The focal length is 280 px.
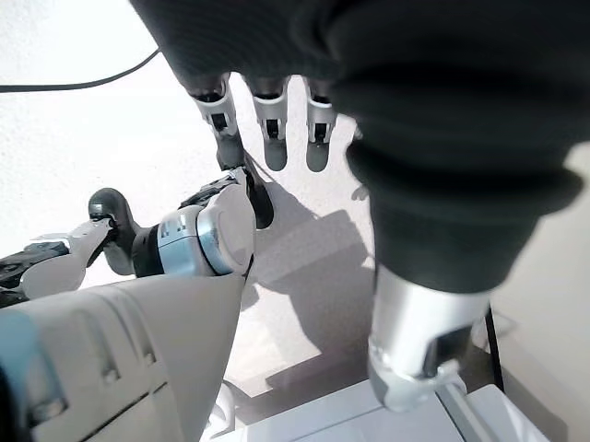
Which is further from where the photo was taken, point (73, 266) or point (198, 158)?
point (198, 158)

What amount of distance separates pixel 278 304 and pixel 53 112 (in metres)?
0.630

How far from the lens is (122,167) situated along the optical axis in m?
0.606

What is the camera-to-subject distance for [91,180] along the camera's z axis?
61.4 cm

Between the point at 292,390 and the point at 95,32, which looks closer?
the point at 95,32

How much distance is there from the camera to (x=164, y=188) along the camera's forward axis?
610 mm

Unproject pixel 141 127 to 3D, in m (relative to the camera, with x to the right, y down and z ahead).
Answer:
(-0.300, -0.232, 0.585)

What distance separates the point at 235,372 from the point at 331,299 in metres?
0.336

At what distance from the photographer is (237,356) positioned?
0.760 m

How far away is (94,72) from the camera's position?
558mm

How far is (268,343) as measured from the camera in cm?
74.2

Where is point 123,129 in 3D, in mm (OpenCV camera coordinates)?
(-338, -229, 587)

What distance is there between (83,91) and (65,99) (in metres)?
0.042

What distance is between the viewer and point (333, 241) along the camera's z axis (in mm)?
668

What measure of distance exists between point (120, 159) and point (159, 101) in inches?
5.74

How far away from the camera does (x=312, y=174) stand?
0.637 metres

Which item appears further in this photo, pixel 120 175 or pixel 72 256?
pixel 120 175

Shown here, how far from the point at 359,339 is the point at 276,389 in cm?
26.7

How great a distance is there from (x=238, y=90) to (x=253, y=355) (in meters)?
0.636

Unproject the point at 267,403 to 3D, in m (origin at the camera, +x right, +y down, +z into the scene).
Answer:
(-0.058, 0.445, 0.779)

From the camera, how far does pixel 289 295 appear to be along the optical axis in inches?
27.87
